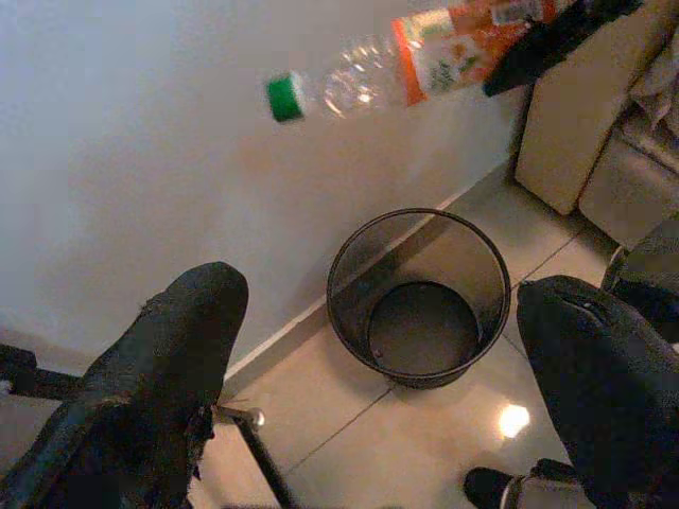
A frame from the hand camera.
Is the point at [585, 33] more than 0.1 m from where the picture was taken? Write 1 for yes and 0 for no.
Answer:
1
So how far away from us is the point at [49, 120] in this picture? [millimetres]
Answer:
Approximately 309 mm.
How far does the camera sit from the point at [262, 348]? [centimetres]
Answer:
The point at [262, 348] sits about 79.8 cm away.
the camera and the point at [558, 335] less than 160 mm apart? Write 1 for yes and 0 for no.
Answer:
1
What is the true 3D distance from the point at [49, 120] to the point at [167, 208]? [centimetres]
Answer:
About 13.4 cm.
